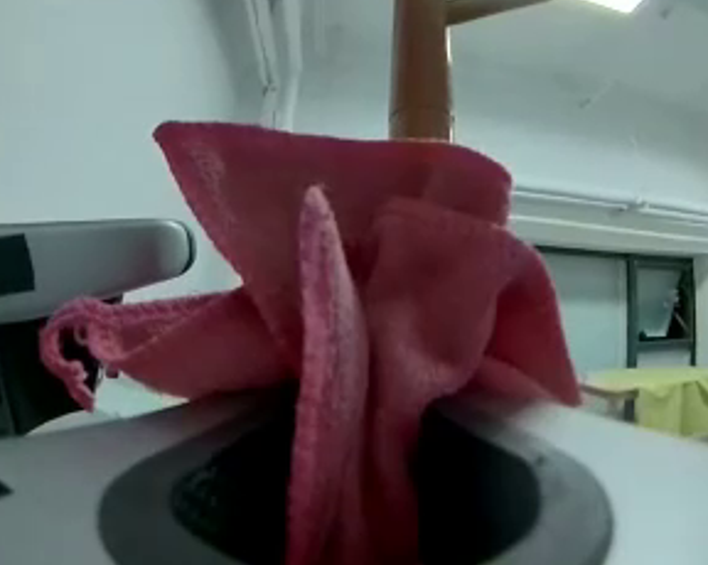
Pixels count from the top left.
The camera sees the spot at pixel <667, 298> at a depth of 3.17 meters.
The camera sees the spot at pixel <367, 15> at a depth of 2.28 meters.
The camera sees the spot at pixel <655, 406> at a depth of 1.99 meters.
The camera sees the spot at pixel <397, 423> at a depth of 0.09 meters.
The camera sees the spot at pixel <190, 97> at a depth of 1.84 meters.
